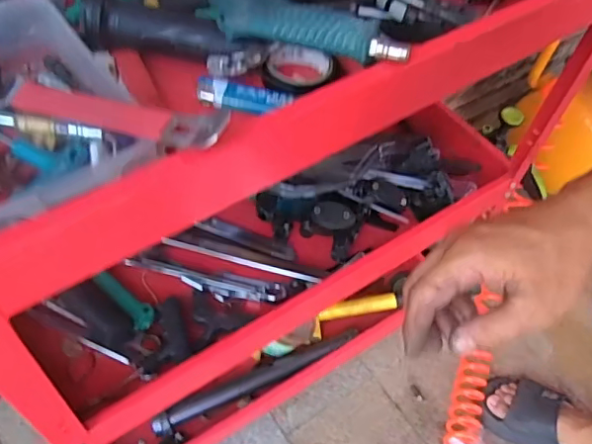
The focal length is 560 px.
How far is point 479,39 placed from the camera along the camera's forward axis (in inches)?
16.93

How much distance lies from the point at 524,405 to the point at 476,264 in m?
0.730

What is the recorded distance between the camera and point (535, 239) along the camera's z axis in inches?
12.87

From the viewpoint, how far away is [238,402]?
2.843 ft

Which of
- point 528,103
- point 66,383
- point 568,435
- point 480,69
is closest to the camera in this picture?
point 480,69

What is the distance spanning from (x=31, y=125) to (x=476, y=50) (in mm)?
324

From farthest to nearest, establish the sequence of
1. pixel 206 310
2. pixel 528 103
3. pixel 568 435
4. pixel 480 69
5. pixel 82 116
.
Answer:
pixel 528 103 → pixel 568 435 → pixel 206 310 → pixel 480 69 → pixel 82 116

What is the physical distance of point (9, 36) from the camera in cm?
40.9

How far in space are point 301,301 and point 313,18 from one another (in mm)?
326

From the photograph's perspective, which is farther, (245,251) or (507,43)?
(245,251)

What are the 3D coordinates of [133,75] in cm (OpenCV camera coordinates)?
(-12.2, -10.9, 42.7)

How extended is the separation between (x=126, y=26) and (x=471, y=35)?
0.837ft

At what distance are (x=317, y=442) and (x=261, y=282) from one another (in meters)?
0.394

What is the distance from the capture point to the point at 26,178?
13.97 inches

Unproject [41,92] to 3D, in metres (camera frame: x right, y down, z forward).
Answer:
(-0.161, -0.081, 0.357)

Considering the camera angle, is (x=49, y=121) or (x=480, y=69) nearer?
(x=49, y=121)

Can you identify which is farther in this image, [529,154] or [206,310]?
[529,154]

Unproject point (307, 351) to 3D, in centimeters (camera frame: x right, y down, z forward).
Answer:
(1.9, 21.5, 91.1)

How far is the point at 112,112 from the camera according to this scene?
0.343 metres

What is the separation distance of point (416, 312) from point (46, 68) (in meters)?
0.324

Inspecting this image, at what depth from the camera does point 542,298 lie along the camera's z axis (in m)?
0.324

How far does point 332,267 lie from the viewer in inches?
27.72

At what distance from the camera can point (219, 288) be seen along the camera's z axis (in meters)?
0.664
